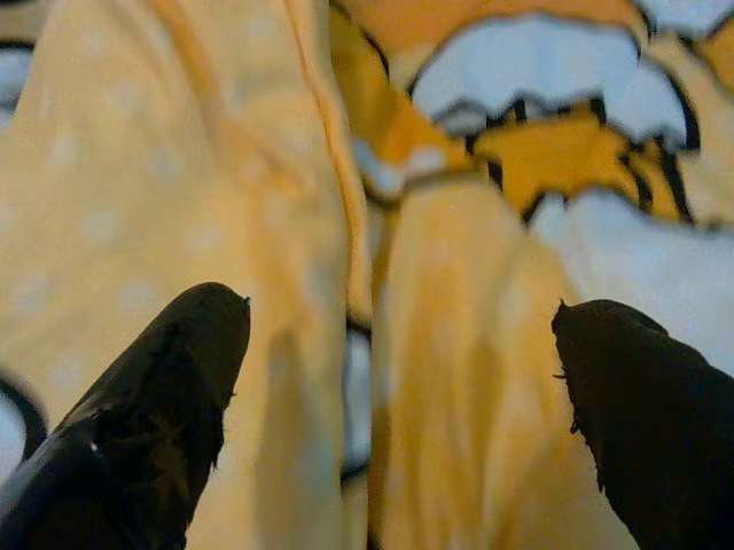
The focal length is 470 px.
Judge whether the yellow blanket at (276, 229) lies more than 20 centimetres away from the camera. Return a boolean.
False
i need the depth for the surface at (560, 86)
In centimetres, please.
Around 22.3 centimetres
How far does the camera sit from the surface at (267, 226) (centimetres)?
Around 14.7 centimetres
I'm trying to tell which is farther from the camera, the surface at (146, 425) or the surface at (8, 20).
The surface at (8, 20)
